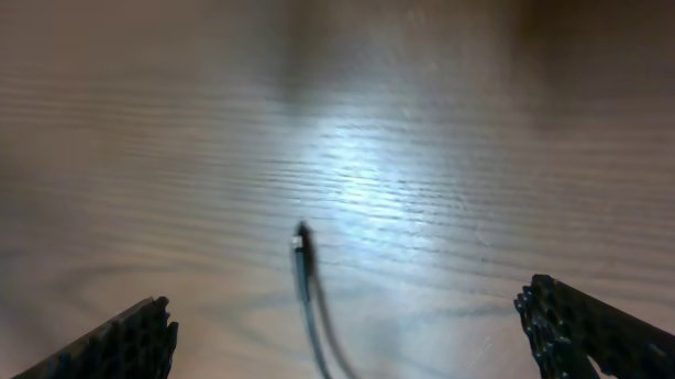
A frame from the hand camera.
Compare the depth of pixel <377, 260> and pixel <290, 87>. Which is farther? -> pixel <377, 260>
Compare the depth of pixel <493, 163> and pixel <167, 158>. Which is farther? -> pixel <167, 158>
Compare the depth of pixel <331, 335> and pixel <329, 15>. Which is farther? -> pixel <331, 335>
